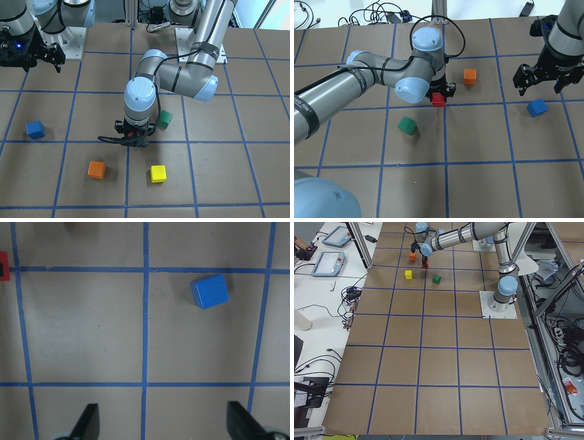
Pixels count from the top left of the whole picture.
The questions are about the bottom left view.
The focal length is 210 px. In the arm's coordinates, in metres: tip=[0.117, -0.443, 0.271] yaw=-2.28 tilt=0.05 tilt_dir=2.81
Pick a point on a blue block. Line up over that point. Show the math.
Blue block: pixel (208, 290)
Spot straight below the gripper: (149, 337)
Gap right in the image ≈ 0.103 m
Gap up in the image ≈ 0.091 m
Image right, in the arm's axes = (cos(yaw), sin(yaw)) = (cos(-2.28), sin(-2.28)) = (-0.651, -0.759)
Image up, in the arm's axes = (-sin(yaw), cos(yaw)) = (0.759, -0.651)
Move = gap right × image right + gap up × image up = 0.103 × (-0.651, -0.759) + 0.091 × (0.759, -0.651) = (0.002, -0.137) m
Target = tip + move = (0.117, -0.443) + (0.002, -0.137) = (0.119, -0.580) m
Length of the move = √(0.002² + (-0.137)²) = 0.137 m
Lined up before the move (within 0.02 m)? 0.137 ≥ 0.02, so no
